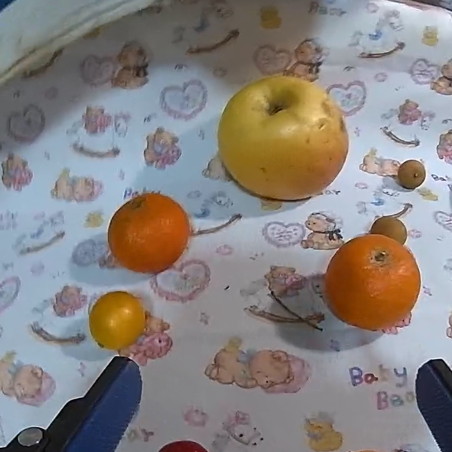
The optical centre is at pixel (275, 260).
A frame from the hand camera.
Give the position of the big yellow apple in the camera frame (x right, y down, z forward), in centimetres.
0.4, -7.7, 21.0
